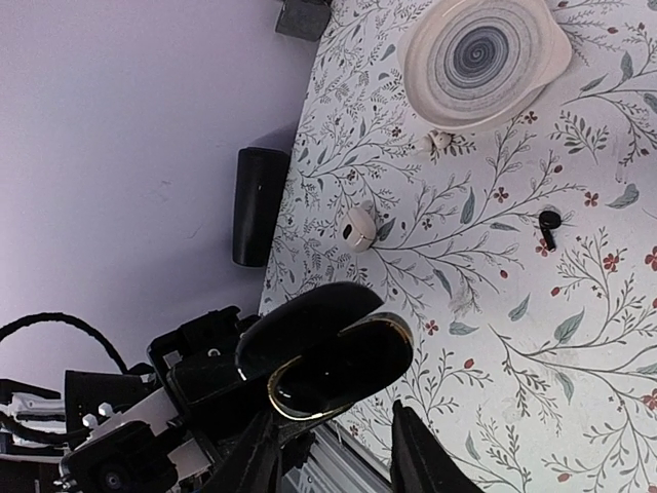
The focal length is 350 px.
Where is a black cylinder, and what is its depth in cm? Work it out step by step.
Position in the image: (263, 168)
Opposite edges: (255, 266), (265, 149)
Apparent size = √((265 - 255)² + (266 - 149)²) = 117 px
Actual size ≈ 21.1 cm
Depth = focal length × actual size / apparent size = 350 × 21.1 / 117 = 63.1 cm
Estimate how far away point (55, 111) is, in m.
0.440
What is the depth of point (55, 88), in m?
0.429
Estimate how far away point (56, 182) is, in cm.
46.7
